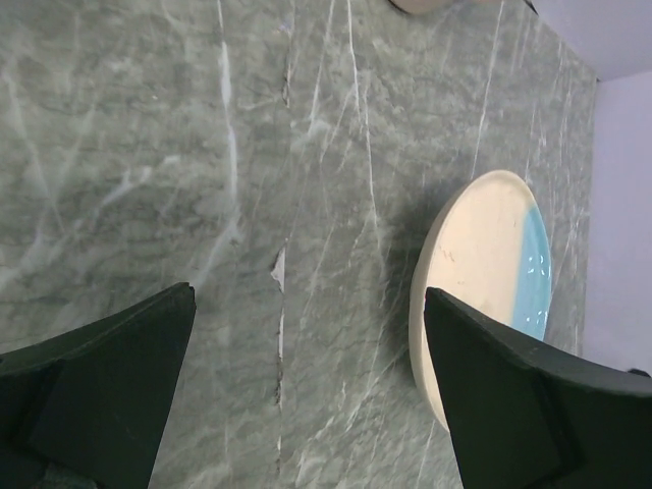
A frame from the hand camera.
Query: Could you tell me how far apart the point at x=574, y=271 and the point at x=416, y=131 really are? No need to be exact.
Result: About 17 inches
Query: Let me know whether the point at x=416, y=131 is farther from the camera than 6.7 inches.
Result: Yes
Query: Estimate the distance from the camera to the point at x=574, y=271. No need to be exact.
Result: About 23 inches
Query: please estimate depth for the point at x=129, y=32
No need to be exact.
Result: About 7 inches
